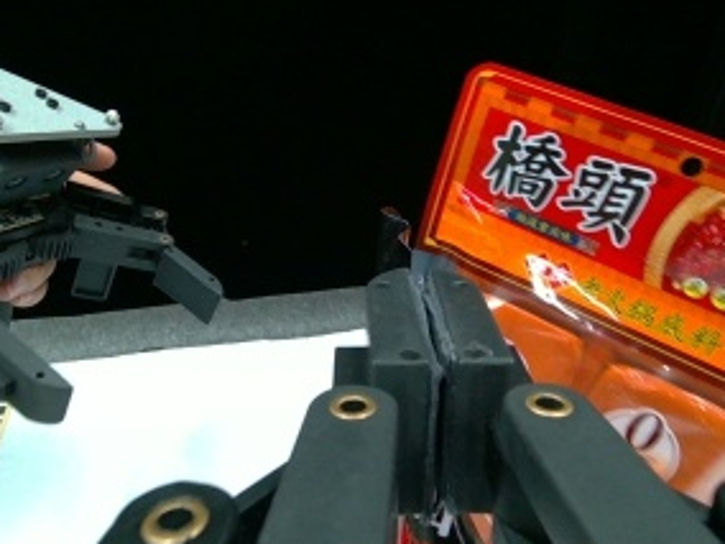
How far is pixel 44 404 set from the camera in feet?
0.659

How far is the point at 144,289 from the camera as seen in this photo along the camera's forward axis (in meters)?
1.308

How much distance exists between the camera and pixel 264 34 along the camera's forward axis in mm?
1019

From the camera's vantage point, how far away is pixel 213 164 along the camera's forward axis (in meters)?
1.142

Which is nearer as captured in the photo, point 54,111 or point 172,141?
point 54,111

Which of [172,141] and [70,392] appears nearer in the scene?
[70,392]

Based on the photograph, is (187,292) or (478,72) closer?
(478,72)

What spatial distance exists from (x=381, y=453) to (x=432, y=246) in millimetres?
208

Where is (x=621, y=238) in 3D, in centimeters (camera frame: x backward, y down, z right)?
(-22.7, -1.4, 10.7)

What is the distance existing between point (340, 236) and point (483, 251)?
1.065 meters

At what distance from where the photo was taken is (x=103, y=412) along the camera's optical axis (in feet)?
1.291

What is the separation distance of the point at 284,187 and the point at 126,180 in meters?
0.318

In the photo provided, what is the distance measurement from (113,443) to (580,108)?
1.135 feet

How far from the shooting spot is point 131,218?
0.958 feet

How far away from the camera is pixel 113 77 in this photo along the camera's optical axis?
1.003m

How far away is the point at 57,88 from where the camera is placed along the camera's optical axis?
3.250 feet

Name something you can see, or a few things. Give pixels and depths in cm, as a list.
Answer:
- orange pouch (659, 264): 22.4 cm

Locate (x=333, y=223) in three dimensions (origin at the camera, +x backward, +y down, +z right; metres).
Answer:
(-1.286, -0.112, -0.067)
